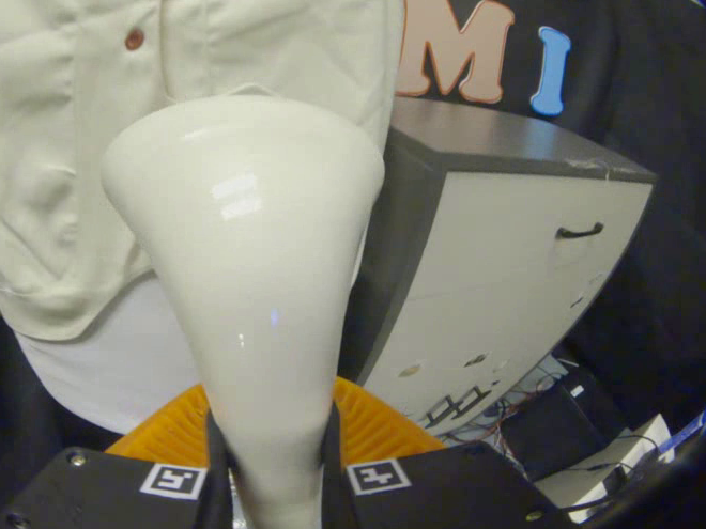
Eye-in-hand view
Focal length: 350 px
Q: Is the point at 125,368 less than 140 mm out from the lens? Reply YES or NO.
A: NO.
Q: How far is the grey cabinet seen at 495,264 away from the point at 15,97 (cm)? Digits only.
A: 47.5
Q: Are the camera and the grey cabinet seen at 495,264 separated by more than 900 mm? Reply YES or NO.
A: NO.
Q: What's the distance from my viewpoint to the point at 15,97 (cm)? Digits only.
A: 13.1
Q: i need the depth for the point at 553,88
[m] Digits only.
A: 0.742
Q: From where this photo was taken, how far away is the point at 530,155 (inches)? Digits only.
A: 11.7
